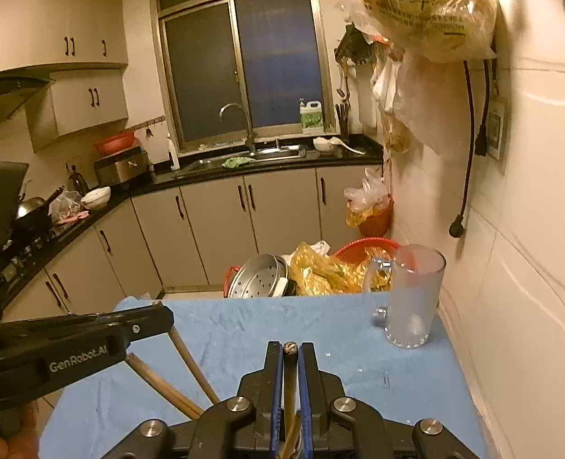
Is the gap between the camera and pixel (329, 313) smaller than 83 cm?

yes

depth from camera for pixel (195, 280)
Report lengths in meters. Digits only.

1.755

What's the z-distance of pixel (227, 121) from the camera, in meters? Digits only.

1.899

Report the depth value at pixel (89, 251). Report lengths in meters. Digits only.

1.126

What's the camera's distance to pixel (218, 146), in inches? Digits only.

74.9

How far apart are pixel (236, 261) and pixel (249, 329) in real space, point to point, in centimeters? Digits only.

120.1

